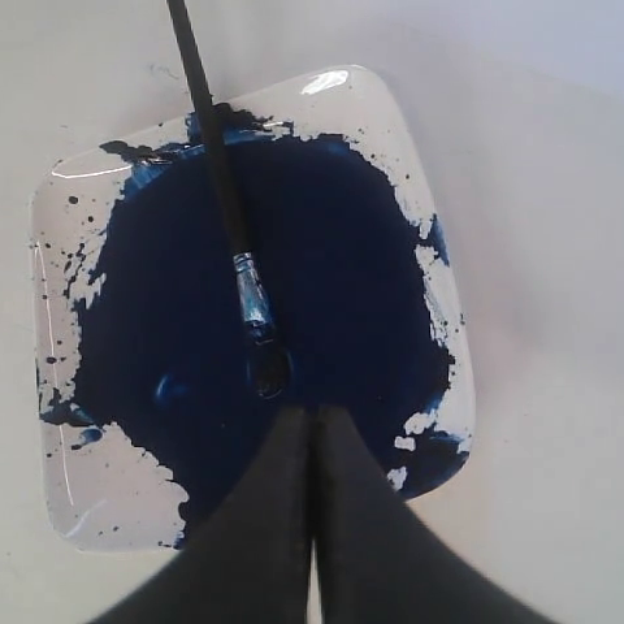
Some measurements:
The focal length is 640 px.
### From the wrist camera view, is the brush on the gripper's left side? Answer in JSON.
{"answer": true}

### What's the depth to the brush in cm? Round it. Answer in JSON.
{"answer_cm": 34}

